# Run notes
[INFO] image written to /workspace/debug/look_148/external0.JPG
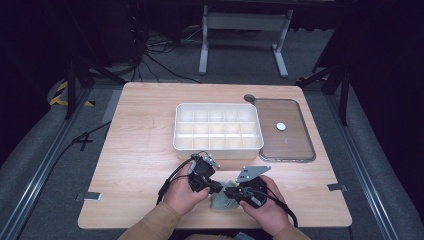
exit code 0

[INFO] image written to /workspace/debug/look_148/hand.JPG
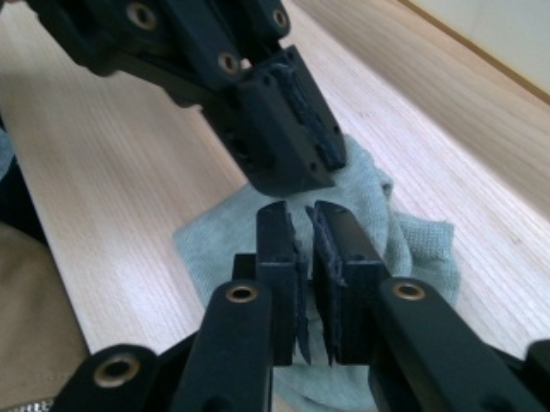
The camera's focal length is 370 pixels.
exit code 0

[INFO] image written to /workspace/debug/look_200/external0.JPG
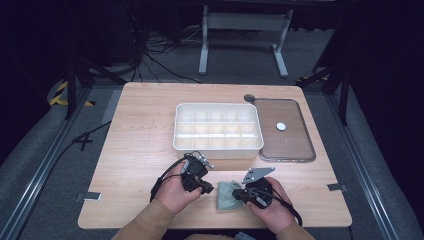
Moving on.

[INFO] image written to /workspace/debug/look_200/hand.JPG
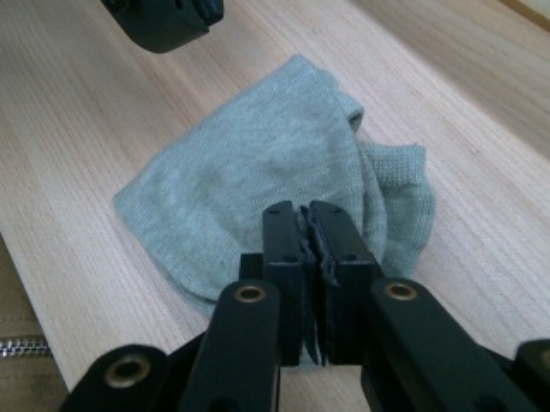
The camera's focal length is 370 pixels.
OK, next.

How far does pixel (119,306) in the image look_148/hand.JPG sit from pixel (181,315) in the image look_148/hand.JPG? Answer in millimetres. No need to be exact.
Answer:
27
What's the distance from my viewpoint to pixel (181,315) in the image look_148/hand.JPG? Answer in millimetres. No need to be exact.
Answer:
147
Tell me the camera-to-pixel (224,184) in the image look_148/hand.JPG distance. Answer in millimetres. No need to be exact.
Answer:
170
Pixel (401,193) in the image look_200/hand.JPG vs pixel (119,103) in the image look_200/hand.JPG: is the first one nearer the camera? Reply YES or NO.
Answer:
YES
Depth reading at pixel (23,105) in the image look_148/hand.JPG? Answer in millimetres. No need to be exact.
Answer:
209
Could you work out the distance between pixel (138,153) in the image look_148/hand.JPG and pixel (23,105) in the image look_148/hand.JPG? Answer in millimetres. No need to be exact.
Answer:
86
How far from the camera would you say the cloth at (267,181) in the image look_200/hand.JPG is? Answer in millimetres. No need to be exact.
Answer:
98
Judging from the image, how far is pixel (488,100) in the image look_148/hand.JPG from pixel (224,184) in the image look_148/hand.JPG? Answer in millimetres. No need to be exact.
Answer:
126
